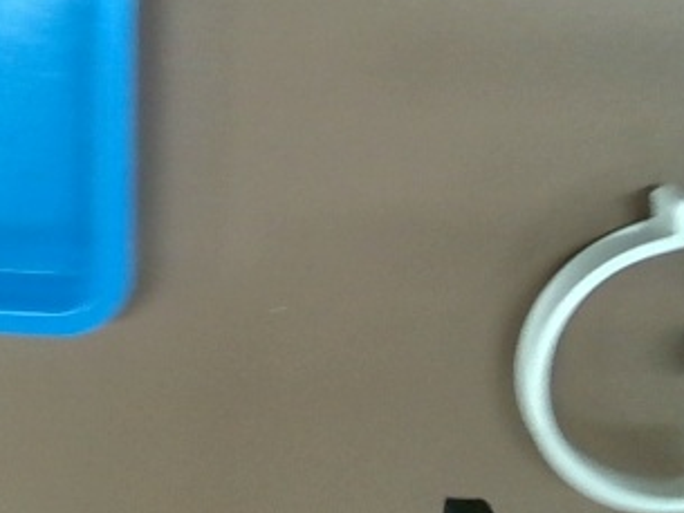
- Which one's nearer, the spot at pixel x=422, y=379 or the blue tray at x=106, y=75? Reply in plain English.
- Of the spot at pixel x=422, y=379 and the blue tray at x=106, y=75, the camera is closer to the blue tray at x=106, y=75.
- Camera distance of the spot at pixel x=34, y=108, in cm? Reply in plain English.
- The spot at pixel x=34, y=108 appears at a camera distance of 43.0 cm.
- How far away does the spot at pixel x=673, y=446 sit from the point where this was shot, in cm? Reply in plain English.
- The spot at pixel x=673, y=446 lies at roughly 52.1 cm from the camera.
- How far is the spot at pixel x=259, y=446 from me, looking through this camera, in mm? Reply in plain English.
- The spot at pixel x=259, y=446 lies at roughly 501 mm from the camera.
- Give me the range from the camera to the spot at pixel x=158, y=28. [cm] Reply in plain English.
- The spot at pixel x=158, y=28 appears at a camera distance of 42.4 cm.
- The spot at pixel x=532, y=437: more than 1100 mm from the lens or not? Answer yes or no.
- no
